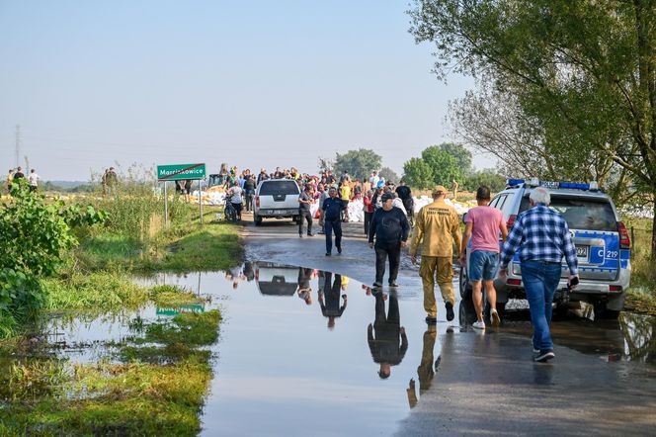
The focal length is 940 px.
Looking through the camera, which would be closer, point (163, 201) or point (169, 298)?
point (169, 298)

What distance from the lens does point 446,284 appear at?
13.1 m

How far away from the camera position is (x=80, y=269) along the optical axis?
17.6 metres

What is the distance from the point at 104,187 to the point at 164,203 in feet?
6.51

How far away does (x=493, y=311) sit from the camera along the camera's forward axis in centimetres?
1270

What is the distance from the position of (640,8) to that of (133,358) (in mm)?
12377

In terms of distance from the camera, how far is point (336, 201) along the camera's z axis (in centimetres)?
2278

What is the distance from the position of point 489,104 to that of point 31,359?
98.1 feet

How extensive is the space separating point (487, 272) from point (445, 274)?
68cm

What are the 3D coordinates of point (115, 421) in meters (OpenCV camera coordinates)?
(-1.60, 1.53, 7.03)

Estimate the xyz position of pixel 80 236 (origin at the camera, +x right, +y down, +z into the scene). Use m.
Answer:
(-6.81, 0.50, 25.73)

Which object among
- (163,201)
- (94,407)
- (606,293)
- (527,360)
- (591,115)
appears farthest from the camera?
(163,201)

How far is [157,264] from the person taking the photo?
799 inches

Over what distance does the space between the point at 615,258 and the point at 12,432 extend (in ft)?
30.0

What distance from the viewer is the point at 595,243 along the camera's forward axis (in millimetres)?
13148

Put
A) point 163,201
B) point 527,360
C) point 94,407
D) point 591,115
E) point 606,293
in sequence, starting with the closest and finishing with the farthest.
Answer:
point 94,407 < point 527,360 < point 606,293 < point 591,115 < point 163,201

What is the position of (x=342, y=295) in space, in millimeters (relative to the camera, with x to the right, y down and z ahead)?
(246, 1314, 16062)

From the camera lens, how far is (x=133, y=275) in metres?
18.7

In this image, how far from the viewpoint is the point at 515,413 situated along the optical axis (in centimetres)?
766

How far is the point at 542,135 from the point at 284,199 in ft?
43.3

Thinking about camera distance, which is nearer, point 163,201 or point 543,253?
point 543,253

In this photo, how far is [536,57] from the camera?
2056 centimetres

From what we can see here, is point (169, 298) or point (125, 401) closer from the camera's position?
point (125, 401)
